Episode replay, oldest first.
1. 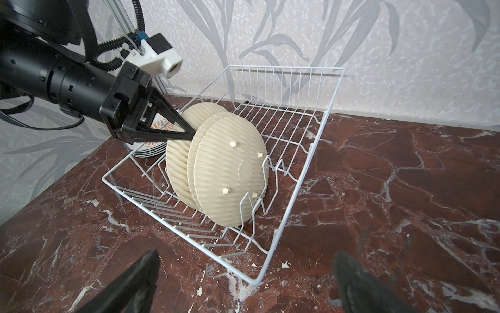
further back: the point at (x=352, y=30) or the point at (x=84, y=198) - the point at (x=84, y=198)
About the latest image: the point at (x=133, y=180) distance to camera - 47.5 centimeters
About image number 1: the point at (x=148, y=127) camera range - 22.9 centimeters
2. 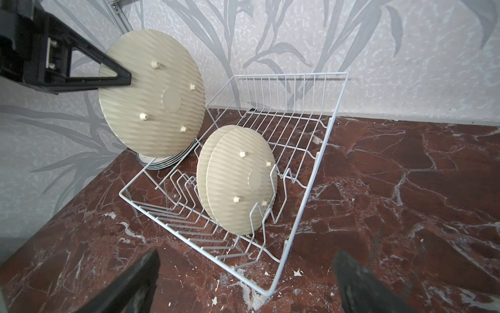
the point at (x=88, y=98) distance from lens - 62.5 centimeters
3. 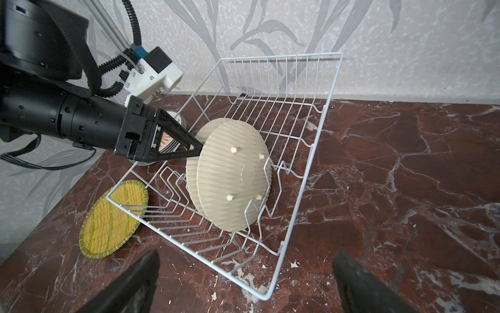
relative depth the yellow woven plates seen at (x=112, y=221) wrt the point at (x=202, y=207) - 16.1 centimeters
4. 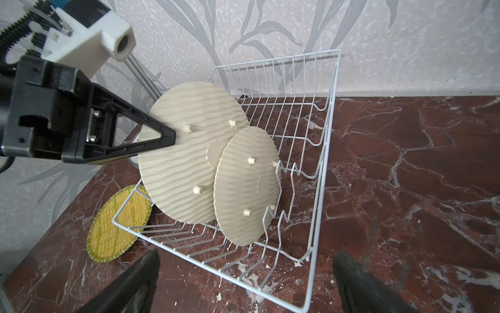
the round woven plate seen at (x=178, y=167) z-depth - 20.4 centimeters
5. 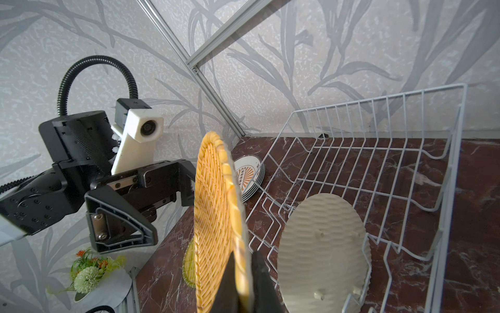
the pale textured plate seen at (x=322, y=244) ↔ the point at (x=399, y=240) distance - 16.1 centimeters
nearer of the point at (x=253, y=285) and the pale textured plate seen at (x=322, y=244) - the point at (x=253, y=285)
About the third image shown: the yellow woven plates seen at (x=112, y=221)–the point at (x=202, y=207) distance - 31.4 centimeters
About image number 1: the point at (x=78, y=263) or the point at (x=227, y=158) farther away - the point at (x=78, y=263)
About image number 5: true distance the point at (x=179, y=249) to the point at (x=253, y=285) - 64.3 centimeters
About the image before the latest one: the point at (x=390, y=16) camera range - 35.0 centimeters
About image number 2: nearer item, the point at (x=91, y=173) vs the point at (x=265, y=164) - the point at (x=265, y=164)
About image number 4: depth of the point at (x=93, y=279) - 38.8 centimeters
